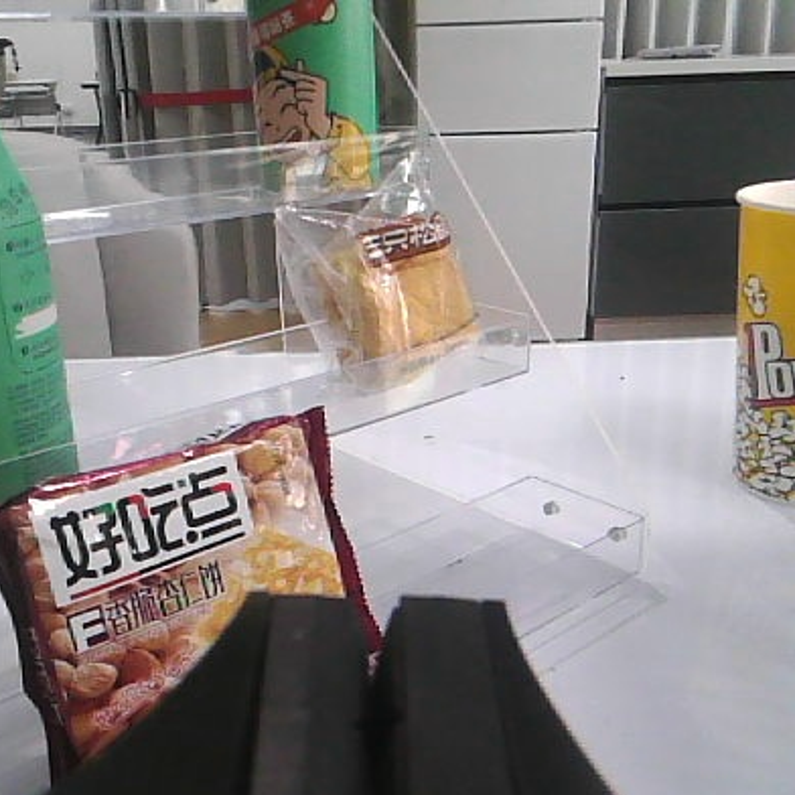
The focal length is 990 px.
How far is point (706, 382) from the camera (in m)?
0.811
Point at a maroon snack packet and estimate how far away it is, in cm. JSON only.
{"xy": [124, 566], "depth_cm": 34.6}
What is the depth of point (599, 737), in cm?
40.7
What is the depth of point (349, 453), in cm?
70.1
